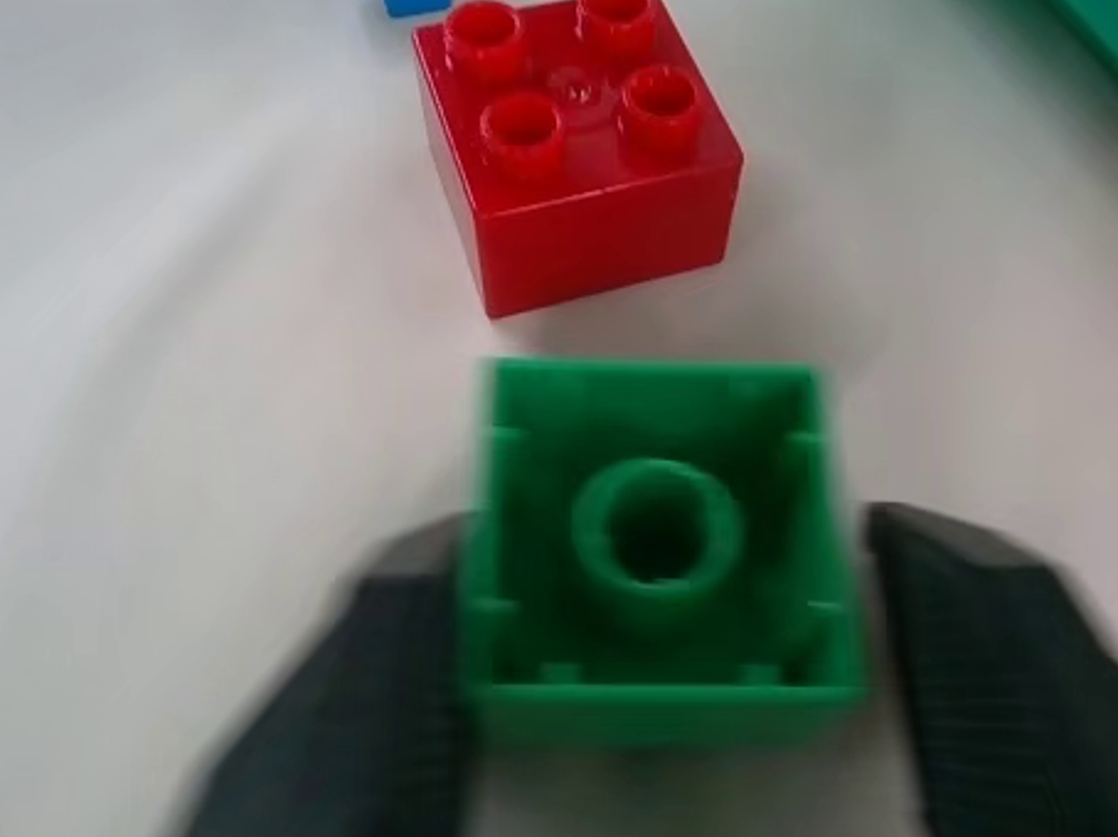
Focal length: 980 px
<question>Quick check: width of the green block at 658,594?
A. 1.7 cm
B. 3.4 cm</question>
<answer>B</answer>
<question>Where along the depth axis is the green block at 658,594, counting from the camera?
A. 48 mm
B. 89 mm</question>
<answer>B</answer>
